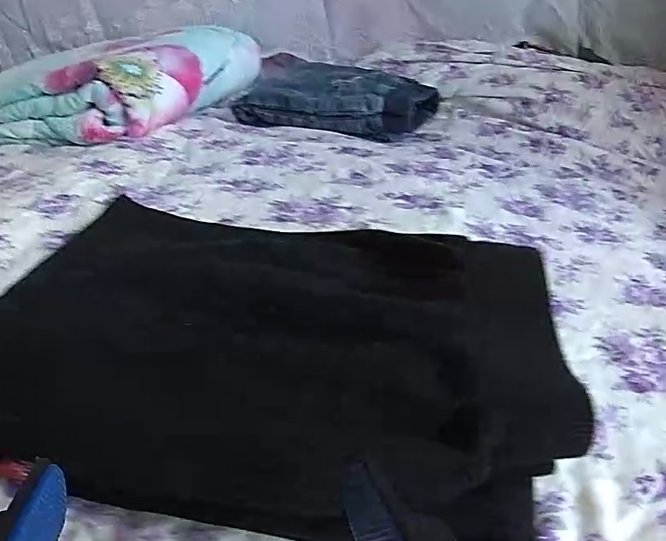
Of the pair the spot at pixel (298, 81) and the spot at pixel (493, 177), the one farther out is the spot at pixel (298, 81).
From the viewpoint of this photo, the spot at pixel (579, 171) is fifty-six centimetres away.
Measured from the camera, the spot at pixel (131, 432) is eighteen centimetres away.
